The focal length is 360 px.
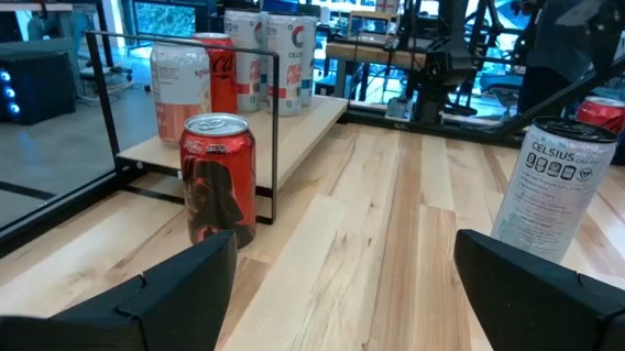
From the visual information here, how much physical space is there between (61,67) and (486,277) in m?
3.70

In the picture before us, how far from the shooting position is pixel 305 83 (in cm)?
59.1

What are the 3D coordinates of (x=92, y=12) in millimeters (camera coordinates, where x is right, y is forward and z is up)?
(-2112, 3425, 1565)

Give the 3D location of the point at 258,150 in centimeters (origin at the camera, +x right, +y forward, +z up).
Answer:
(-6.8, 44.9, 3.2)

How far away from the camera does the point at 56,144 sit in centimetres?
250.1

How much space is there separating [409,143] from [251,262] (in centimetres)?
42.4

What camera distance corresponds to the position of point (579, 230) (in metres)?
0.42

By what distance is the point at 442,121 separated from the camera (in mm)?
739

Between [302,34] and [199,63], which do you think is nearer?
[199,63]

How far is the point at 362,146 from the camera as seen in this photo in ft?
2.02

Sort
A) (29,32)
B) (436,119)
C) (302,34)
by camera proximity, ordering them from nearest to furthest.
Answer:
(302,34), (436,119), (29,32)

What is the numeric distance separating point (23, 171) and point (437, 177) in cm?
249.2

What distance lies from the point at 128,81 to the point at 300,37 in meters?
3.67

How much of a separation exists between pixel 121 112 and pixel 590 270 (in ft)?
10.73

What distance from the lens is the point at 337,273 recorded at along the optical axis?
32.2 centimetres

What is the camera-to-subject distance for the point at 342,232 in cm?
38.1

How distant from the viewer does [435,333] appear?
268mm

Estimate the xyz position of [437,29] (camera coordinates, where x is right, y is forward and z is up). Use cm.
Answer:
(23.0, 65.8, 27.0)

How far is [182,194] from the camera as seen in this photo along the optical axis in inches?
16.87

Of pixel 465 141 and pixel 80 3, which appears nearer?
pixel 465 141

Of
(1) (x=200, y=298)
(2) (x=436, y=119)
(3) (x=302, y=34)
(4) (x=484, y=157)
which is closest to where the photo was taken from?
(1) (x=200, y=298)

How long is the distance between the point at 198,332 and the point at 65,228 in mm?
351

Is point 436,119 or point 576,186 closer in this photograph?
point 576,186
